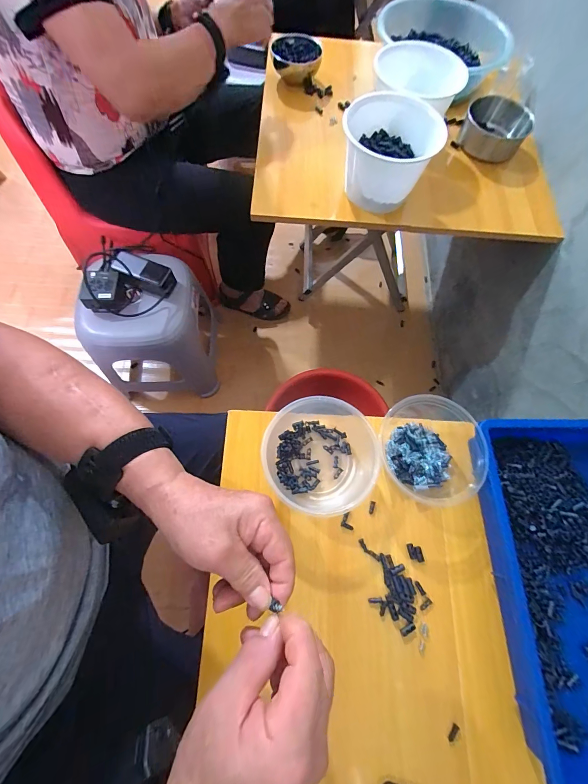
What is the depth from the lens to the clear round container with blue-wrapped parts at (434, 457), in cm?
43.8
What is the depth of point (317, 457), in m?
0.405
